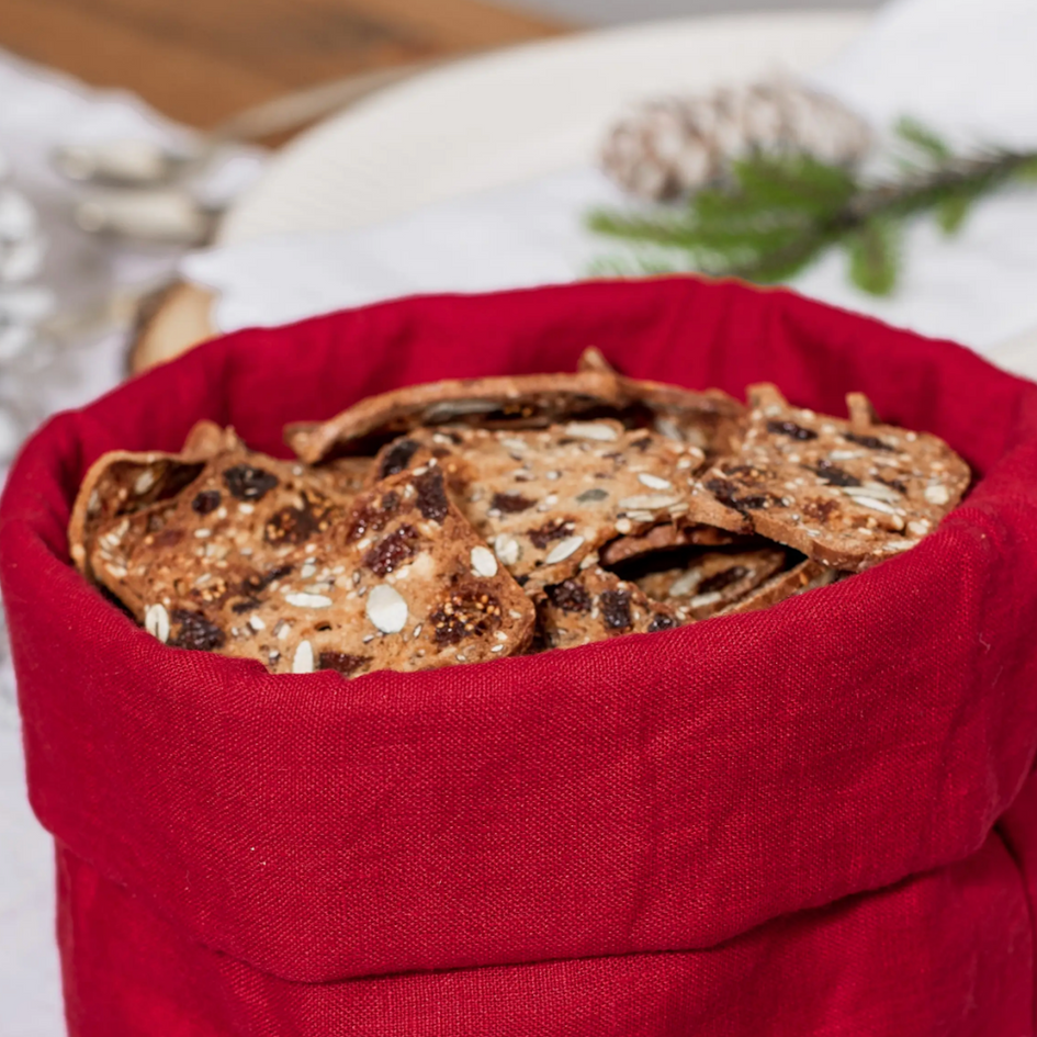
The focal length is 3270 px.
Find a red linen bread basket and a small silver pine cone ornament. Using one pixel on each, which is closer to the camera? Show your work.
Red linen bread basket: pixel (555, 882), depth: about 49.0 cm
Small silver pine cone ornament: pixel (728, 135), depth: about 80.1 cm
Depths: 49.0 < 80.1
Answer: red linen bread basket
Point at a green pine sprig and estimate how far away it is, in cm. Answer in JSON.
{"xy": [821, 213], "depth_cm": 77.4}
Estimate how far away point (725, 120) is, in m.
0.80
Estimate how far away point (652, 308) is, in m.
0.59
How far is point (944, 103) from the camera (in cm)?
84.6
